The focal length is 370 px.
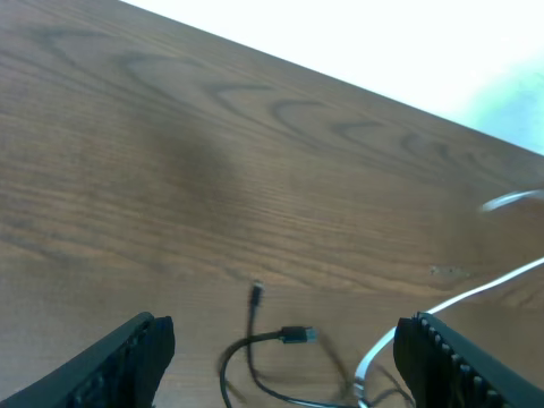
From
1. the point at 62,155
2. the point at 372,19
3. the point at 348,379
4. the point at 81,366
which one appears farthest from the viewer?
the point at 372,19

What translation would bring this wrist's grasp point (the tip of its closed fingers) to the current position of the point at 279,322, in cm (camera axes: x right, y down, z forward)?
(0.6, 9.8, 31.4)

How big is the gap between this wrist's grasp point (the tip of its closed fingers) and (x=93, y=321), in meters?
0.304

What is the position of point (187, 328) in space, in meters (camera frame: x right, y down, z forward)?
(-0.084, 0.124, 0.369)

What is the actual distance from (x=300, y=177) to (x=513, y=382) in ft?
1.459

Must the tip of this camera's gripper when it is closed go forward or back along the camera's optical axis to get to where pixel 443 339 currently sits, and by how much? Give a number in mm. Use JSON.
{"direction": "back", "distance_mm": 19}

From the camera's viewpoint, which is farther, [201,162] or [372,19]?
[372,19]

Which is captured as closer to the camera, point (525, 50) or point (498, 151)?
point (525, 50)

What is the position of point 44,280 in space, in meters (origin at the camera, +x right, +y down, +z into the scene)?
(-0.204, 0.069, 0.336)

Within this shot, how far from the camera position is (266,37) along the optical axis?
540mm

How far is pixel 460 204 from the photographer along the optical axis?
61.6 centimetres

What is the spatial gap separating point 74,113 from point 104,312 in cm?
21.6

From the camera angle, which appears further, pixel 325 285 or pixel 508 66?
pixel 508 66

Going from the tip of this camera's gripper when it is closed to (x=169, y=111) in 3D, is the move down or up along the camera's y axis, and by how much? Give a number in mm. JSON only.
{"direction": "up", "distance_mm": 147}

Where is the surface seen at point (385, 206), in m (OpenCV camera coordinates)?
(0.170, 0.004, 0.542)

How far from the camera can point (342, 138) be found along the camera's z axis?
0.560 m

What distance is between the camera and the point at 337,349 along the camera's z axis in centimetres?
42.5

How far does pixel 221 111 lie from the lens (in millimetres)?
486

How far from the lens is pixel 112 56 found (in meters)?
0.453

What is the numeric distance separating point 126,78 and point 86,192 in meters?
0.155

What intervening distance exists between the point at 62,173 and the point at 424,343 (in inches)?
15.25

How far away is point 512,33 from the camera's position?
0.519m

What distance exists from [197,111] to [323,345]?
32.3cm

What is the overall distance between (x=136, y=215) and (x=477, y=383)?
374 millimetres

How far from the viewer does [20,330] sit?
31.6 cm

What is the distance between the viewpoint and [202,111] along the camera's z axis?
0.475 m

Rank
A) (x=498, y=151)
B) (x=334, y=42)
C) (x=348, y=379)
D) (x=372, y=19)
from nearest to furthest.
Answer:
(x=348, y=379) → (x=372, y=19) → (x=334, y=42) → (x=498, y=151)
